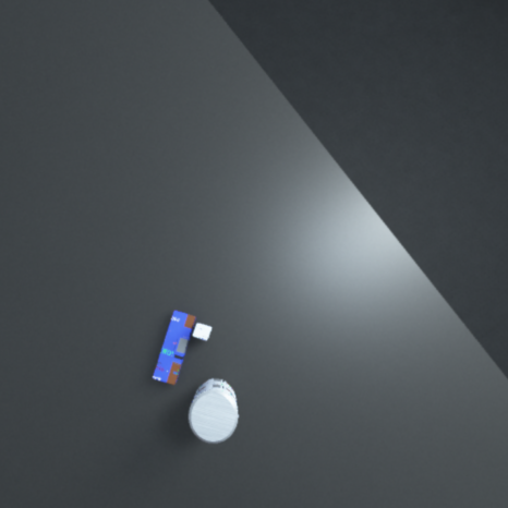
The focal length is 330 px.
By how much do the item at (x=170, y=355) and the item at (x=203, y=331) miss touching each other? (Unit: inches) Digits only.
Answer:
0.3
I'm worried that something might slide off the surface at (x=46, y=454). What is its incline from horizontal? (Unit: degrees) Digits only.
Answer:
0
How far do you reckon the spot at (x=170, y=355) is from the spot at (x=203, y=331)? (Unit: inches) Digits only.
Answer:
3.3
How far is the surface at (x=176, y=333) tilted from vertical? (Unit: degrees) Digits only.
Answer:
90
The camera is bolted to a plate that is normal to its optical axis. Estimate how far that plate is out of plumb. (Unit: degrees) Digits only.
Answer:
77
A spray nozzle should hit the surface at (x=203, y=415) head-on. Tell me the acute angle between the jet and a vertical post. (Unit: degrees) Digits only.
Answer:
0
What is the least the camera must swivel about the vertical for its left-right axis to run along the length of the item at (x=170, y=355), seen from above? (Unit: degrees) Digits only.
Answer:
75
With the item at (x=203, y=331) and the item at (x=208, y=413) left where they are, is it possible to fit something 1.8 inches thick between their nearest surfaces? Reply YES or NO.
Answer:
YES
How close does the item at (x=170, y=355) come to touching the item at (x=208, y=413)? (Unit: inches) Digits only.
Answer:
1.6
